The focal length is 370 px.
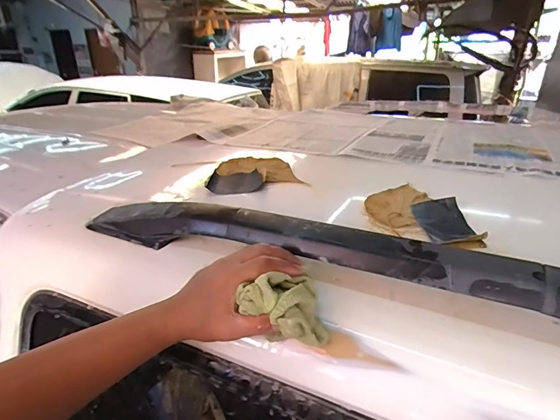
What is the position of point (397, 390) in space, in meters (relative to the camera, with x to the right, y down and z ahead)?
(0.113, 0.175, 0.362)

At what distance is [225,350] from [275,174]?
387 millimetres

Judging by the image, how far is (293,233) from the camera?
0.459 m

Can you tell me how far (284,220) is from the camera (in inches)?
18.77

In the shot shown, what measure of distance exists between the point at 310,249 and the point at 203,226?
0.157m

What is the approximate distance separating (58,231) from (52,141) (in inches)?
36.75

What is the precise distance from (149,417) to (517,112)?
1.294m

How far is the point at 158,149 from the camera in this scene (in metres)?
1.047

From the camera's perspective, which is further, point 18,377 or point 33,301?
point 33,301

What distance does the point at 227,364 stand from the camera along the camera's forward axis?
431 mm

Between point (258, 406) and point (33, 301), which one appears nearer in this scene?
point (258, 406)

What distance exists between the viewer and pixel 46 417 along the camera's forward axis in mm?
368

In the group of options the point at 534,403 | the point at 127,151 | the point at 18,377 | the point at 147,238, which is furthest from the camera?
the point at 127,151

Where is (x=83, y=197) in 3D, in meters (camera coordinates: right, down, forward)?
(-0.375, -0.024, 0.712)

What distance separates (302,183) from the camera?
0.671 meters

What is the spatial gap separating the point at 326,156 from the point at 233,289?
49.6cm

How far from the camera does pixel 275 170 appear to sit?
745 millimetres

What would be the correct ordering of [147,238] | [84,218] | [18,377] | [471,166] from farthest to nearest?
[471,166]
[84,218]
[147,238]
[18,377]

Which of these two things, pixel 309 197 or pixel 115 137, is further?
pixel 115 137

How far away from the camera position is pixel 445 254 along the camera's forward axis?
39.5 centimetres

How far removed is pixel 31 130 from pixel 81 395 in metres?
1.239

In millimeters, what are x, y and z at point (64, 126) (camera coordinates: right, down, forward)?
(-788, -304, 1368)

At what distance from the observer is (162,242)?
1.756ft
